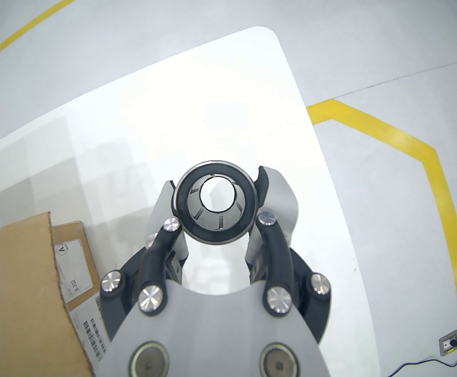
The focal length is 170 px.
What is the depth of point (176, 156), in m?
0.256
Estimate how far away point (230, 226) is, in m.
0.103
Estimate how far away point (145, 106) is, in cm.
26.4
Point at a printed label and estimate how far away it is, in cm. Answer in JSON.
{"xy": [72, 265], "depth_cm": 22.4}
